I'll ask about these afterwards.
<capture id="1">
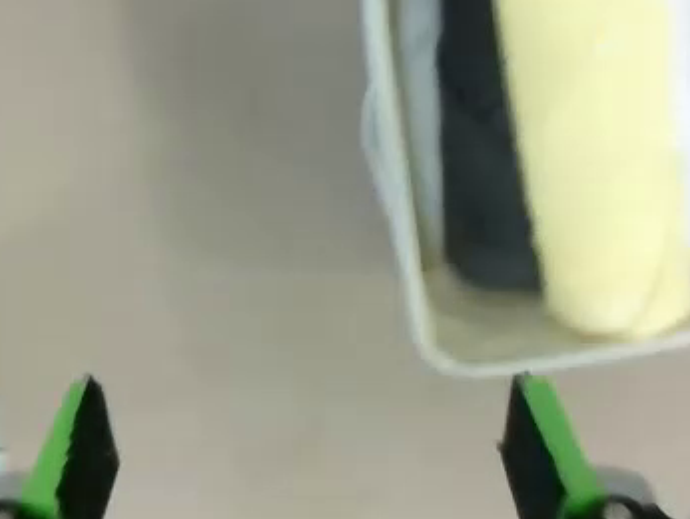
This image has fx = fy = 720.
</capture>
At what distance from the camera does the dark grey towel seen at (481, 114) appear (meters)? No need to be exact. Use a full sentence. By my estimate, the dark grey towel seen at (481, 114) is 0.39 m from the camera.
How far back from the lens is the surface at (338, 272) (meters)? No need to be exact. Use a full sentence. From where the picture was taken, the surface at (338, 272) is about 0.50 m away.
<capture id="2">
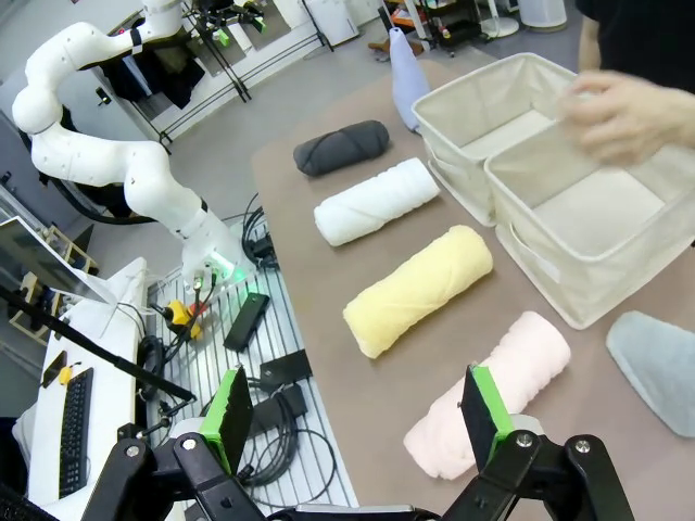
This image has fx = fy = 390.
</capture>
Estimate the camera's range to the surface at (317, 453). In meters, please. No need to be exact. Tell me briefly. The depth at the surface at (317, 453) is 0.66 m.
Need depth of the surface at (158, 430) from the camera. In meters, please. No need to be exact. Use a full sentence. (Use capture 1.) The estimated depth of the surface at (158, 430) from the camera is 0.55 m.
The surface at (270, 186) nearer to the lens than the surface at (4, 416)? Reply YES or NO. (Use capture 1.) YES
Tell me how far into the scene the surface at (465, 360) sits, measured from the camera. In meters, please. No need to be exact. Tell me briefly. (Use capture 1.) The surface at (465, 360) is at a depth of 0.36 m.
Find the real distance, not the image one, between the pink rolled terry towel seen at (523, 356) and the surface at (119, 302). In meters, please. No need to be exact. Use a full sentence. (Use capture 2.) The Euclidean distance from the pink rolled terry towel seen at (523, 356) to the surface at (119, 302) measures 1.10 m.
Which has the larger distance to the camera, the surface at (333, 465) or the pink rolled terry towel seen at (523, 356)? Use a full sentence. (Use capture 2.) For the surface at (333, 465) versus the pink rolled terry towel seen at (523, 356), the deeper object is the surface at (333, 465).
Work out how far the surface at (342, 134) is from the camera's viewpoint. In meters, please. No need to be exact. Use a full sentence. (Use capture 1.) By my estimate, the surface at (342, 134) is 0.46 m from the camera.
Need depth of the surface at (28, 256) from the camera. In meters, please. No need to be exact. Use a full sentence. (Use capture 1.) In camera coordinates, the surface at (28, 256) has a depth of 0.50 m.
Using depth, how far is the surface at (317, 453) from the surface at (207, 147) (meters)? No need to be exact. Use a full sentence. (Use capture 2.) Measured point to point, the surface at (317, 453) and the surface at (207, 147) are 3.50 m apart.
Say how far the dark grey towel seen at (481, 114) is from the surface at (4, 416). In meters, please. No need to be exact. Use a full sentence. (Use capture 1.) The distance separating the dark grey towel seen at (481, 114) and the surface at (4, 416) is roughly 0.45 m.
